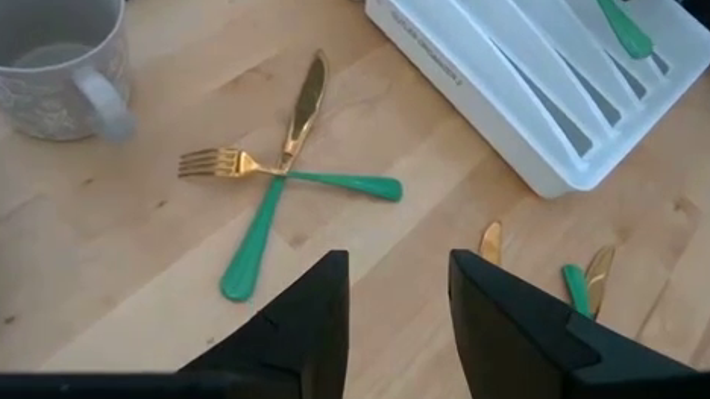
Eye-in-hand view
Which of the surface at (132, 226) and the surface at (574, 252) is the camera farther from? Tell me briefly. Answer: The surface at (574, 252) is further away.
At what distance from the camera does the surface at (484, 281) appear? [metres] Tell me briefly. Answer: Approximately 0.087 m.
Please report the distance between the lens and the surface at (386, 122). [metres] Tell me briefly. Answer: Roughly 0.423 m.
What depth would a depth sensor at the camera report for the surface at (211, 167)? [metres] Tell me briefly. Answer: Somewhere near 0.363 m.
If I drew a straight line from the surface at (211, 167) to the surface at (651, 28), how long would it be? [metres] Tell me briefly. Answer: 0.493 m
